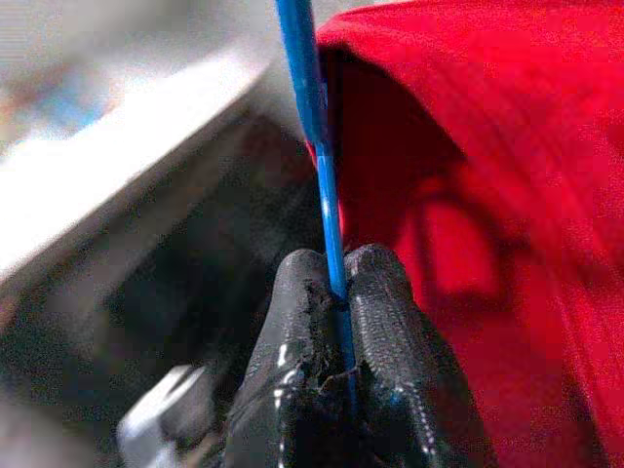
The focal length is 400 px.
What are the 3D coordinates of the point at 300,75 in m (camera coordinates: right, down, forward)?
(-0.002, -0.028, 0.072)

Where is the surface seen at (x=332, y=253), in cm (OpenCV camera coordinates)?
(0.4, 0.5, 8.2)

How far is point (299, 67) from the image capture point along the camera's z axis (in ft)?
0.23

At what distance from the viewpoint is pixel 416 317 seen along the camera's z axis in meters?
0.07

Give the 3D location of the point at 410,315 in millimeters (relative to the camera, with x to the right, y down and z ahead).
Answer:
(17, 15, 67)

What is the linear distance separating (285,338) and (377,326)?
16mm

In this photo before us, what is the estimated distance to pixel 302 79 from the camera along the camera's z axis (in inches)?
2.86

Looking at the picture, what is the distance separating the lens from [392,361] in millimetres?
61

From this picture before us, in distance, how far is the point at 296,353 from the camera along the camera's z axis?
0.06 metres

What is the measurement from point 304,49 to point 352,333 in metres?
0.05

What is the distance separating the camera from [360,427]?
2.46 inches

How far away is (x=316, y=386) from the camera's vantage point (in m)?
0.06

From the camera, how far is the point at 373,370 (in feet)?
0.20

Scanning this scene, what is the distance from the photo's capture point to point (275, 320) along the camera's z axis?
69 mm

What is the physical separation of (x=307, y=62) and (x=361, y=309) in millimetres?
45
